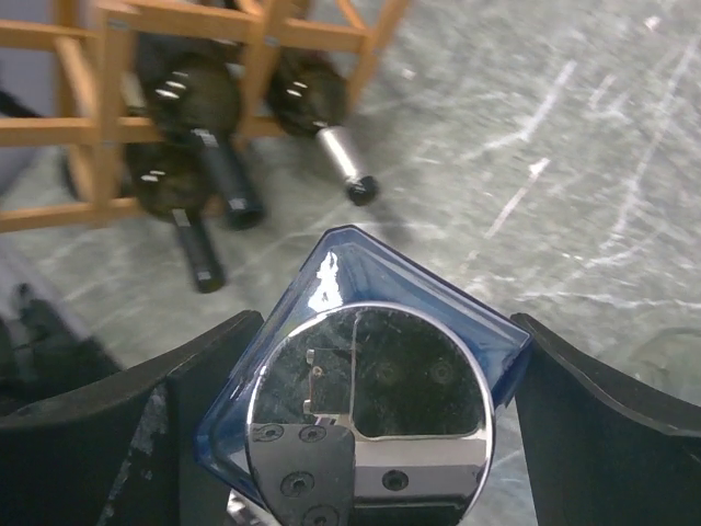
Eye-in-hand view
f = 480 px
- What's farther from the viewpoint: pixel (641, 183) or pixel (400, 336)?
- pixel (641, 183)
- What depth would a depth sensor at the camera report for pixel (187, 24)?
- 33.9 cm
- How much distance lies between pixel (489, 345) and pixel (641, 183), point to point?
- 40.1 cm
- Depth of pixel (14, 220) from the viewer?
- 42.6 cm
- camera to pixel (234, 251) distance pls
- 51.8 cm
- Give me the range from the camera to pixel (489, 345).
- 10.5 cm
- the depth at pixel (385, 137)?
- 50.1 cm
